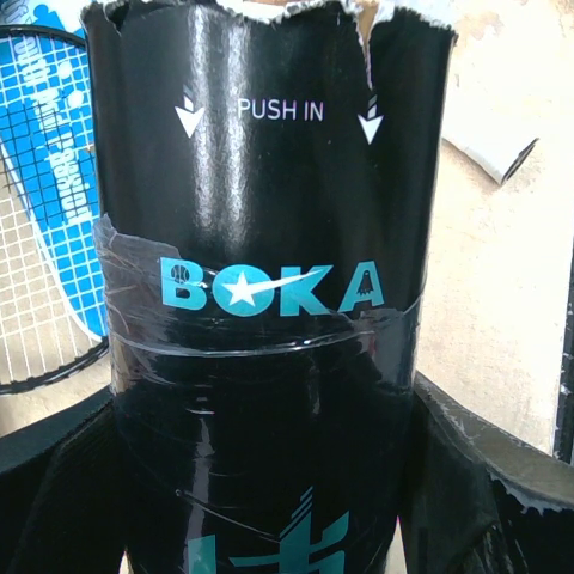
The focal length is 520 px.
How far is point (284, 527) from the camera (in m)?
0.090
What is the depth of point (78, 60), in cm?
33.5
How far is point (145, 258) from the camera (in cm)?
7.8
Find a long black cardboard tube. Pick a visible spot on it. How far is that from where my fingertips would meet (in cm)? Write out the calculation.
Where the fingertips would meet: pixel (281, 378), depth: about 14.8 cm
Long black cardboard tube: pixel (268, 156), depth: about 7.0 cm
Forward = object depth - fingertip depth = 7.0 - 14.8 = -7.8 cm
Right of the fingertips: about 0.2 cm
Down from the fingertips: about -4.4 cm
Distance = sqrt(forward^2 + right^2 + down^2) = sqrt((-7.8)^2 + 0.2^2 + (-4.4)^2) = 9.0 cm
